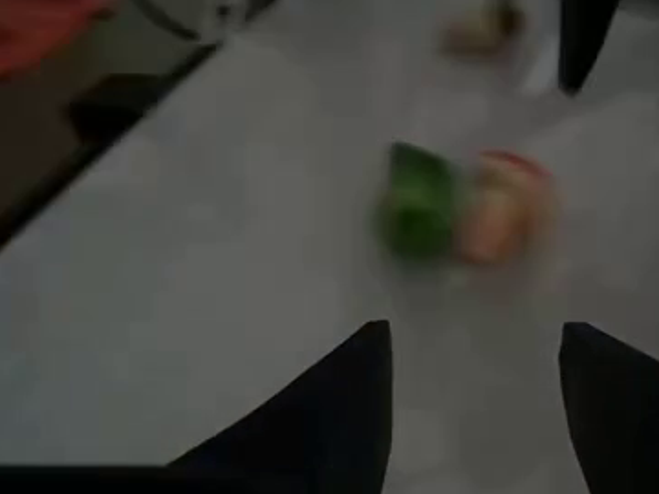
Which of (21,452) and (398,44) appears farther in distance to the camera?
(398,44)

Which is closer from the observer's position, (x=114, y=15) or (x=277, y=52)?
(x=277, y=52)

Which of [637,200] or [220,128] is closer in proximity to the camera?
[637,200]

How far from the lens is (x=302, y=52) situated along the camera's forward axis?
263mm

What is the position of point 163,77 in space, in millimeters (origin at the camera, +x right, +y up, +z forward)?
(-68, 71, 263)

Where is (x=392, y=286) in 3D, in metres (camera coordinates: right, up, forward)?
(0.019, -0.011, 0.171)

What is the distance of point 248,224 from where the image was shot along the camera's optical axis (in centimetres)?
19.7

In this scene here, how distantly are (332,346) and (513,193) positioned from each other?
6.9cm

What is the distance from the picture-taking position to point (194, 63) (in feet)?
0.88

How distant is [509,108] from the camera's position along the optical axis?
0.22 m

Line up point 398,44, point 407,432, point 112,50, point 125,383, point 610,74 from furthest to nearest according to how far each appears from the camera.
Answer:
point 112,50, point 398,44, point 610,74, point 125,383, point 407,432

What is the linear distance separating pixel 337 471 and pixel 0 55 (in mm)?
2287

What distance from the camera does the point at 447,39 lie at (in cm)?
25.7

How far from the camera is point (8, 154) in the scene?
1.68m

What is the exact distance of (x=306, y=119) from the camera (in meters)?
0.23

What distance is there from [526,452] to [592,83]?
0.16m

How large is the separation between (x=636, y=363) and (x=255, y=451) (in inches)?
2.14

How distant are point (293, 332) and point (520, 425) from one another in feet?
0.21

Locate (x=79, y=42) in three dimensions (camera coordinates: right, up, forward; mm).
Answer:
(-789, 657, 2047)

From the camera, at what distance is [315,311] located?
169mm

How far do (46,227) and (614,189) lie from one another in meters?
0.18

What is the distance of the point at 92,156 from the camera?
0.775 ft

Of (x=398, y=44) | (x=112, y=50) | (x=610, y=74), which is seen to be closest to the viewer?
(x=610, y=74)
